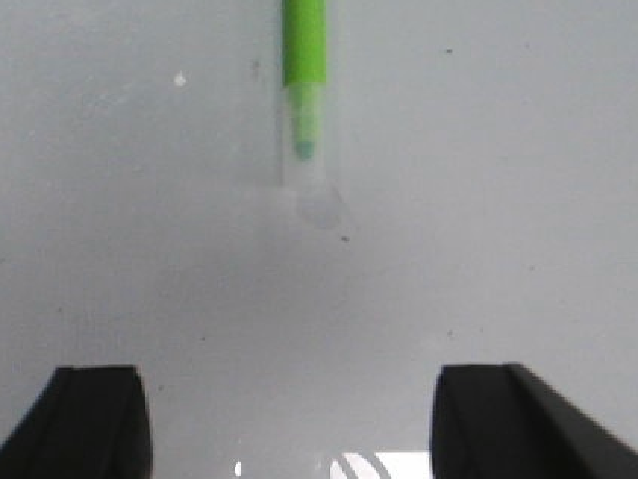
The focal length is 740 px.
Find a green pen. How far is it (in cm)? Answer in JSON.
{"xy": [299, 49], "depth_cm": 27.3}
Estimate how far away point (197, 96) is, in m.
0.274
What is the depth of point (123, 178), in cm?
26.9
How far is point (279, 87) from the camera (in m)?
0.276
